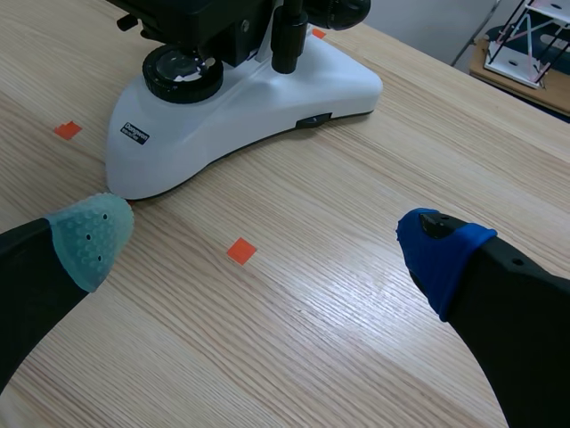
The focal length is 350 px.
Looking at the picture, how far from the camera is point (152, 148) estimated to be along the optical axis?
0.901 feet

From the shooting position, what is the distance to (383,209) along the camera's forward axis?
34.5cm

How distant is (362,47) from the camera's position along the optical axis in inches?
18.85

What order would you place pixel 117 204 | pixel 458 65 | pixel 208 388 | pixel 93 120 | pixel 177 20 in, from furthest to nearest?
1. pixel 458 65
2. pixel 93 120
3. pixel 208 388
4. pixel 177 20
5. pixel 117 204

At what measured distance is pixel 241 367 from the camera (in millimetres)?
255

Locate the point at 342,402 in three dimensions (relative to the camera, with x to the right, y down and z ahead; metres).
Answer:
(0.038, 0.139, 0.253)

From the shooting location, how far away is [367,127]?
1.309 ft

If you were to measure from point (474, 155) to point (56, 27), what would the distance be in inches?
20.32

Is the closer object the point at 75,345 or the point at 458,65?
the point at 75,345

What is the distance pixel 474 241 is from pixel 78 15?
52.3cm

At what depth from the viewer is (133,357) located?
248 mm

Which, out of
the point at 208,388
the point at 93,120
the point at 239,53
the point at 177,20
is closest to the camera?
the point at 177,20

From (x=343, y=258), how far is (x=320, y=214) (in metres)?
0.05

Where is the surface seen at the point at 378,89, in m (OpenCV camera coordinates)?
(0.098, -0.136, 0.386)

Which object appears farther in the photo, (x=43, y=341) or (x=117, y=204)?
(x=43, y=341)

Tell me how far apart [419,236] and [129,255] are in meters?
0.25

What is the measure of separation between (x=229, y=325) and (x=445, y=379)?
17.5 centimetres

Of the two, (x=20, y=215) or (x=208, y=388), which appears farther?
(x=20, y=215)

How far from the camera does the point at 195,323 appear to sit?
266 millimetres

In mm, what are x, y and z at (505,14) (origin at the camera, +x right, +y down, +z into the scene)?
(643, -591, 1029)

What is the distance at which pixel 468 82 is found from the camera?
47.0cm

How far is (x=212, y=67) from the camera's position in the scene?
0.944ft

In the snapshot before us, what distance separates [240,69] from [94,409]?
0.29 metres
